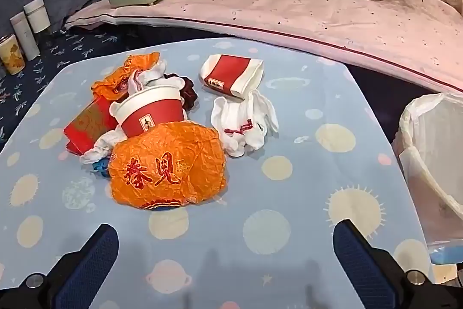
With a horizontal ruler's zero at the left edge of the photo, which has the smaller reading, the orange wrapper at pixel <174, 164> or the red packet at pixel <95, 120>? The red packet
A gripper sweeps horizontally across the image from the right edge to the left edge. Which does it pass first, the red packet at pixel <95, 120> or the orange wrapper at pixel <174, 164>? The orange wrapper
If you stood in front of the camera, facing it, which way, left or right, would you turn your head to look straight at the white bag at pixel <440, 129>? Left
